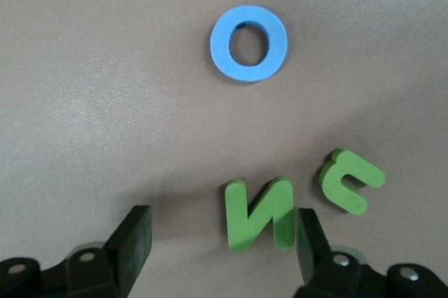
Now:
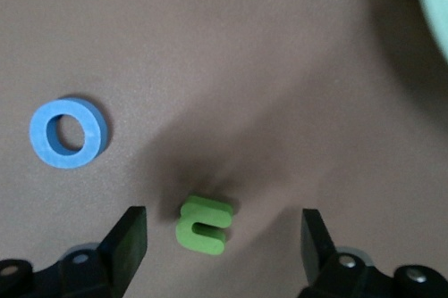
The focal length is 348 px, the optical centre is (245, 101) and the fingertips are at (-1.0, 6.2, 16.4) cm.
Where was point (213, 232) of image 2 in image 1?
[358, 189]
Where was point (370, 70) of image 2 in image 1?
out of view
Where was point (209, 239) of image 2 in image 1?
[354, 196]
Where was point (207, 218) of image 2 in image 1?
[361, 172]
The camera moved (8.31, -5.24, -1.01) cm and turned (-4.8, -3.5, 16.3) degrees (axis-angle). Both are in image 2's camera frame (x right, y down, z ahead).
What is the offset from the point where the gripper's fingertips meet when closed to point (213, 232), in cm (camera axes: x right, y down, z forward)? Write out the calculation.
In image 1: (358, 189)
Lens distortion: small
Corrected for the turn = (358, 189) rotated by (4.8, 3.5, -16.3) degrees = (396, 122)
Shift in x = 396 - 213 = 183 px
Pixels from centre = 396 - 245 = 151 px
Depth = (focal length * move right - pixels from centre * move ahead) / shift = (348 * 8.31 - 151 * (-1.01)) / 183 = (2891.88 - (-152.51)) / 183 = 3044.39 / 183 = 16.6 cm
Right of the camera = (x - centre x) * depth / focal length = (213 - 245) * 16.6 / 348 = -1.5 cm
Down from the camera = (y - centre y) * depth / focal length = (232 - 101) * 16.6 / 348 = 6.2 cm
Offset = (right, down, depth) - fingertips = (-1.5, 6.2, 16.6) - (-1.0, 6.2, 16.4) = (-0.5, 0.0, 0.2) cm
If I closed now, would that point be between the fingertips? yes
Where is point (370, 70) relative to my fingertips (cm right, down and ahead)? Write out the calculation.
In image 1: out of view, so can't triangulate
Estimated depth ~ 15.7 cm
Right of the camera = (x - centre x) * depth / focal length = (370 - 245) * 15.7 / 348 = 5.6 cm
Down from the camera = (y - centre y) * depth / focal length = (70 - 101) * 15.7 / 348 = -1.4 cm
Offset = (right, down, depth) - fingertips = (5.6, -1.4, 15.7) - (-1.0, 6.2, 16.4) = (6.6, -7.6, -0.7) cm
If I closed now, would that point be between the fingertips? no
